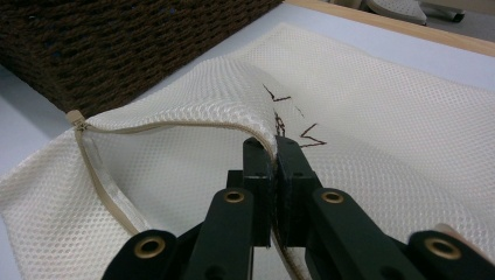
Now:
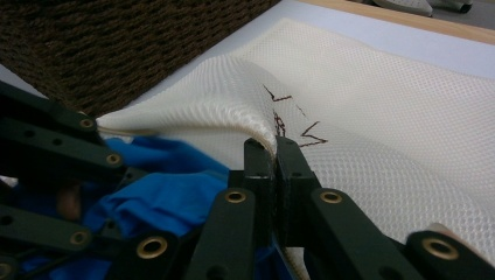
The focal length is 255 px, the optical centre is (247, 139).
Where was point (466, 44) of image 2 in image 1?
[459, 54]
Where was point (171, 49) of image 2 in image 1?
[169, 51]
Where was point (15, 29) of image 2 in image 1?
[14, 29]
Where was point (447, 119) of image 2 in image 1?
[440, 127]
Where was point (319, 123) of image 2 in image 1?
[317, 125]
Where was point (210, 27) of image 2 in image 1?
[209, 29]
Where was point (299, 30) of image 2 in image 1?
[297, 35]
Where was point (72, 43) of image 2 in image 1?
[71, 44]
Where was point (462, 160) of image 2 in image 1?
[454, 168]
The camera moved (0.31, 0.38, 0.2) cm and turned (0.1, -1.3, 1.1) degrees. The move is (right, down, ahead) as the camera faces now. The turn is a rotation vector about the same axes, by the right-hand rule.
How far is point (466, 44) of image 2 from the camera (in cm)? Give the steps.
Same point in image 1: (459, 54)
Lens distortion: small
Without the rotation = (459, 54) rotated by (-0.1, 1.3, -1.1) degrees = (467, 49)
Parallax in y = 49 - 44 = 5 px, too small to triangulate
Estimated depth: about 30.0 cm
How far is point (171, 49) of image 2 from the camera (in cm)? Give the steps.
Same point in image 1: (169, 51)
Lens distortion: small
Without the rotation = (169, 51) rotated by (-0.1, 1.3, -1.1) degrees = (174, 54)
Parallax in y = 54 - 49 = 5 px, too small to triangulate
Estimated depth: about 27.9 cm
